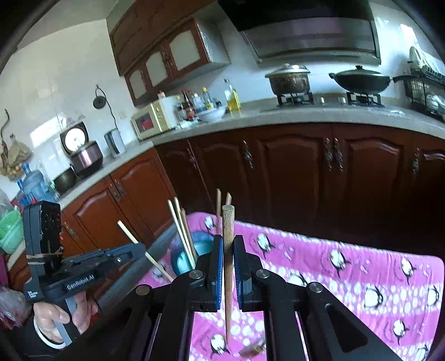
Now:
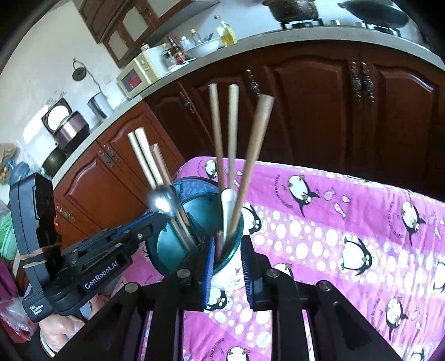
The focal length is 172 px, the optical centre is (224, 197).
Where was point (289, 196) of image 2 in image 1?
[257, 246]
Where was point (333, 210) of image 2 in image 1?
[283, 255]
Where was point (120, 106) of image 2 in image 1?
[132, 145]
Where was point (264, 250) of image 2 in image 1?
hidden
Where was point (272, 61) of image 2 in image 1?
[263, 137]
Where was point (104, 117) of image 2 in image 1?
[117, 153]
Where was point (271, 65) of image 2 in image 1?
[262, 140]
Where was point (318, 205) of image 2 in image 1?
[274, 252]
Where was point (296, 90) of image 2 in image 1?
[279, 162]
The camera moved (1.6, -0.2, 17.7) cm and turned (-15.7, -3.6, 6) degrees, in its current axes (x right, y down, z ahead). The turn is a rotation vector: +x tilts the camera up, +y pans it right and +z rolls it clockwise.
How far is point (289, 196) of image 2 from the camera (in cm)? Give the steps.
Match in image 1: (257, 246)
Lens distortion: small
Corrected for the turn = (257, 246) rotated by (15.7, 3.6, -6) degrees = (269, 194)
Disparity in x = 269 − 289 = -20 px
Pixels from centre = 269 − 224 = 45 px
Depth = (focal length × move right − pixels from centre × move ahead) / disparity = (172 × 1.6 − 45 × 17.7) / (-20) = (275.2 − 796.5) / (-20) = -521.3 / (-20) = 26.1 cm
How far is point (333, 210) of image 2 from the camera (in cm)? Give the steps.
Match in image 1: (283, 255)
Lens distortion: too large to triangulate
Depth ≈ 21.7 cm
